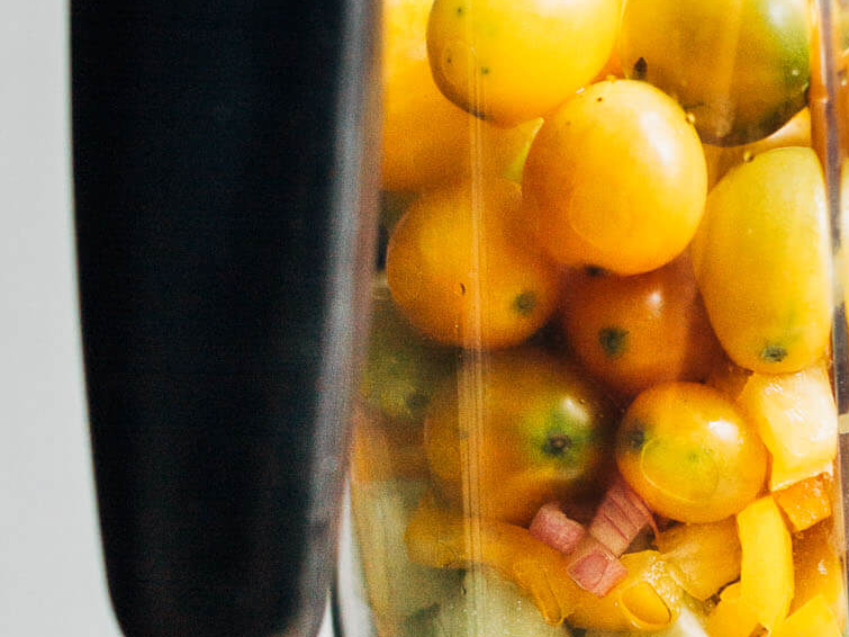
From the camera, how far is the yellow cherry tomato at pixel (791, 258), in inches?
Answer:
15.3
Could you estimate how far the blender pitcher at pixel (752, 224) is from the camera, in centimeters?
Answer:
38.7
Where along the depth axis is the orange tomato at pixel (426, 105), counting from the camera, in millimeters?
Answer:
393
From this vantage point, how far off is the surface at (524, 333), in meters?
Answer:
0.394
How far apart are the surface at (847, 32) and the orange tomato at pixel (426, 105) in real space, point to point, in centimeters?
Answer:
5.5
